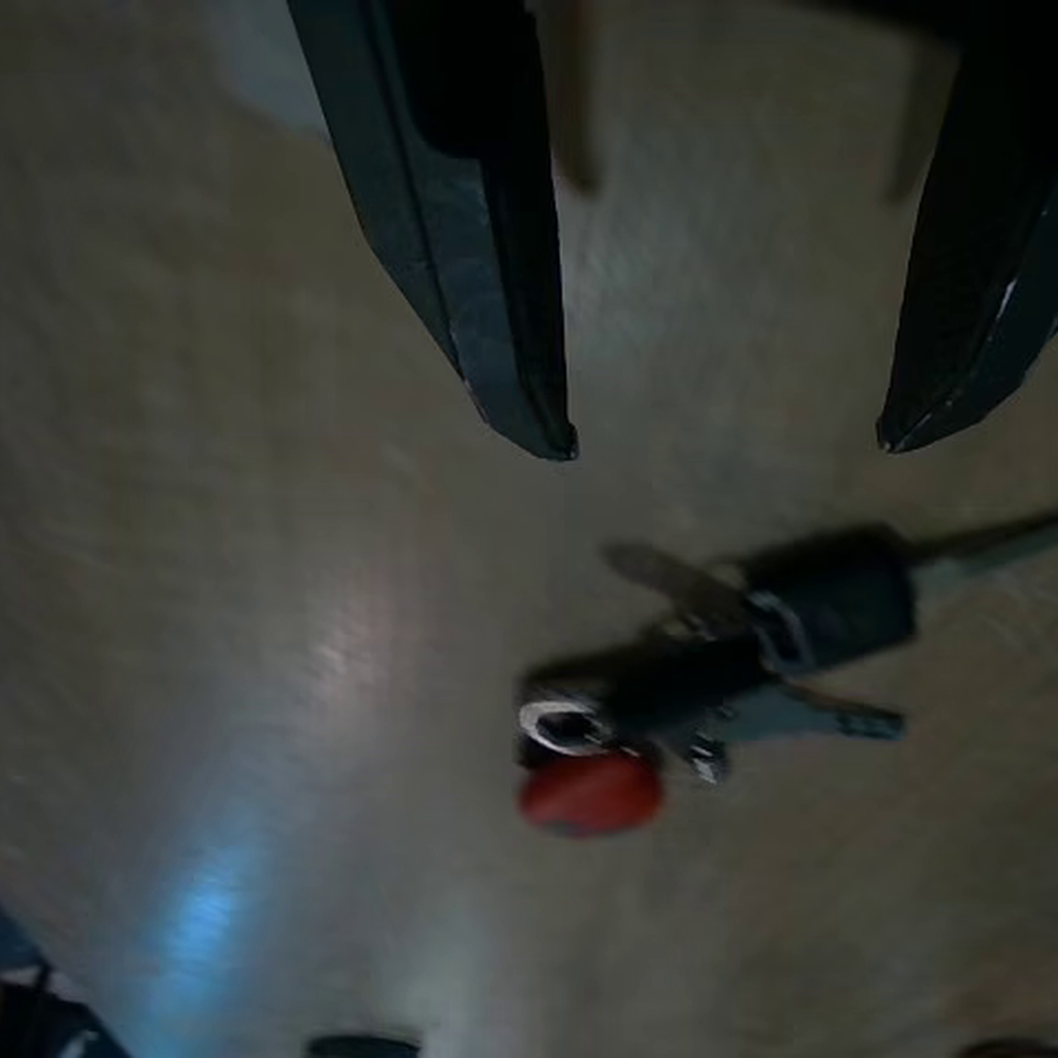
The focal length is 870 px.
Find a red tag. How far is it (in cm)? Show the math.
Location: (611, 792)
Endpoints: (520, 801), (663, 789)
Apparent size = √((663 − 520)² + (801 − 789)²) = 144 px
Real size ≈ 3.9 cm
Depth = focal length × real size / apparent size = 870 × 3.9 / 144 = 23.6 cm
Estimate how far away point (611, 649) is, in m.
0.20
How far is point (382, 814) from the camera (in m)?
0.28
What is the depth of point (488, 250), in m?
0.07
